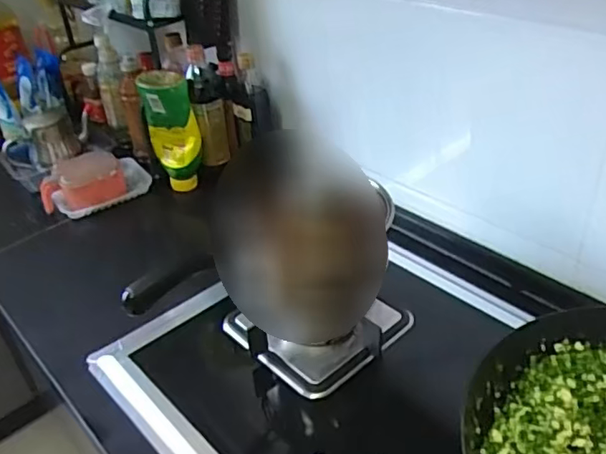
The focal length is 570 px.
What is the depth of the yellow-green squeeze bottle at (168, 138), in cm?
109.6
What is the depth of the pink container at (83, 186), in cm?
111.3
